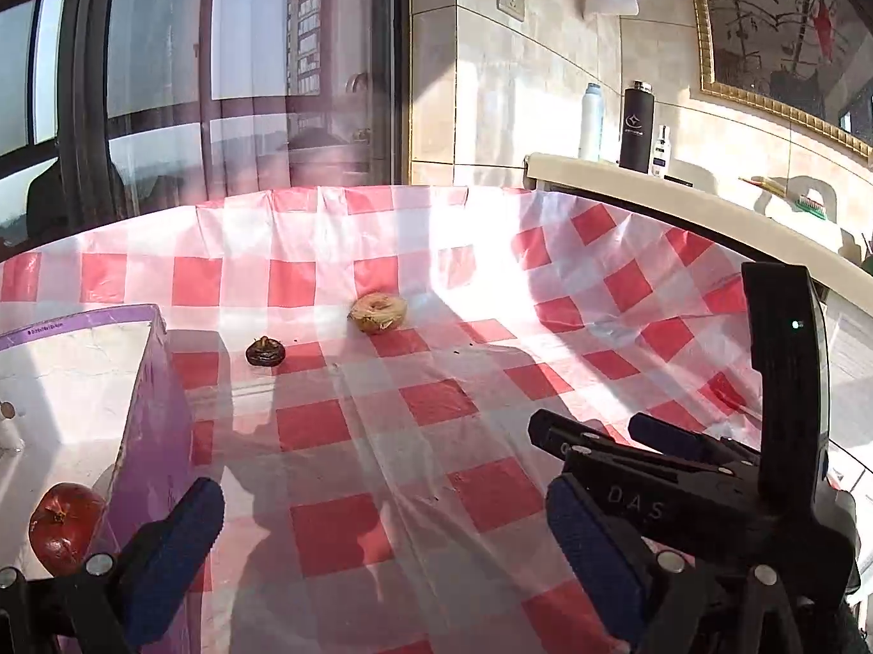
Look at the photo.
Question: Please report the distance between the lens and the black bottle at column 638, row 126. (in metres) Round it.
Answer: 0.53 m, roughly.

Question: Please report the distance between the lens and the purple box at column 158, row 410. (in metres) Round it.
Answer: 0.20 m, roughly.

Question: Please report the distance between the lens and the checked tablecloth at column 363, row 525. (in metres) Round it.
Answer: 0.24 m, roughly.

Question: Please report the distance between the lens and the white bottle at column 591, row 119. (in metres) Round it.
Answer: 0.60 m, roughly.

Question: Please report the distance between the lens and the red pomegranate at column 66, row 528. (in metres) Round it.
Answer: 0.16 m, roughly.

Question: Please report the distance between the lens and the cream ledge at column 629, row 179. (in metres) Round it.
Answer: 0.52 m, roughly.

